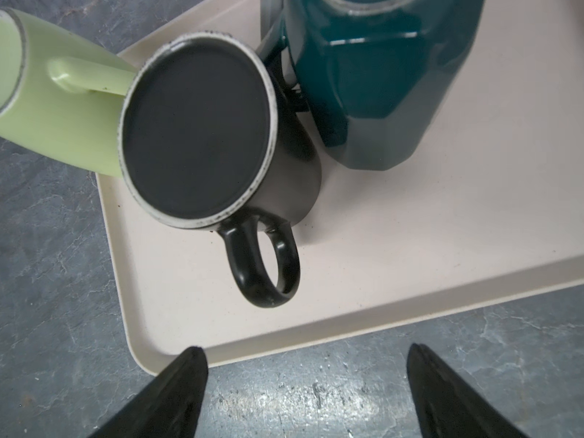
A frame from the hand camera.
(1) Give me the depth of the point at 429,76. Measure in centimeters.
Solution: 8.5cm.
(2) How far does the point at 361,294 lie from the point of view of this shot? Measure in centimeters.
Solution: 17.5cm.
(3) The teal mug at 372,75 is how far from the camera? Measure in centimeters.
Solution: 8.4cm.
